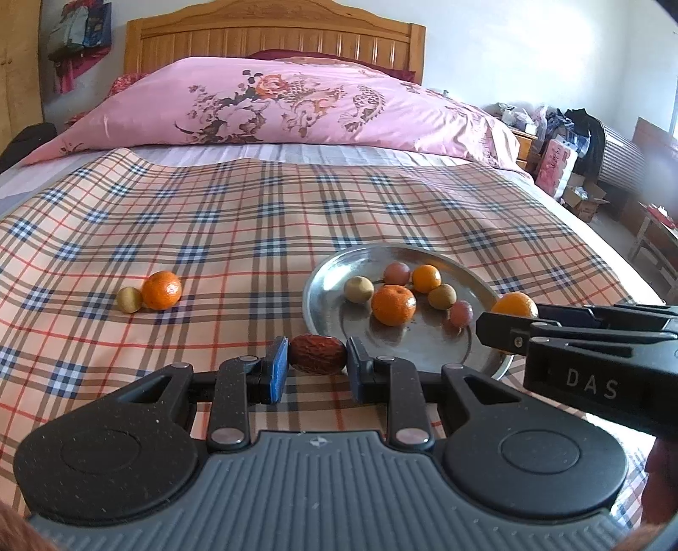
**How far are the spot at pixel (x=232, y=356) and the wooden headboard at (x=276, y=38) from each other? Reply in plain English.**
It's about 200.1cm.

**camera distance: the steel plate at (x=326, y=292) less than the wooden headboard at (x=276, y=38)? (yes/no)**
yes

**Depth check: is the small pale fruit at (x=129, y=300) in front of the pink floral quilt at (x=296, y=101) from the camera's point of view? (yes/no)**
yes

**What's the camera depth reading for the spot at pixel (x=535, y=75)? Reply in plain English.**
I'd estimate 179.7cm.

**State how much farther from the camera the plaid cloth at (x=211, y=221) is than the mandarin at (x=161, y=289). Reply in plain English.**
16.4cm.

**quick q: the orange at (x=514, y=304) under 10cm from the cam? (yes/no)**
no

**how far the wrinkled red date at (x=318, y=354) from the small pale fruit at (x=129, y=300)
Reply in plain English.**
They're about 24.2cm apart.

